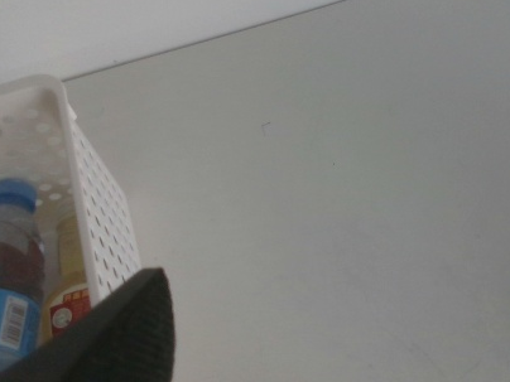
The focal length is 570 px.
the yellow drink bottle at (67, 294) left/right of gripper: left
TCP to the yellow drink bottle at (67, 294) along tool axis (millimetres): 227
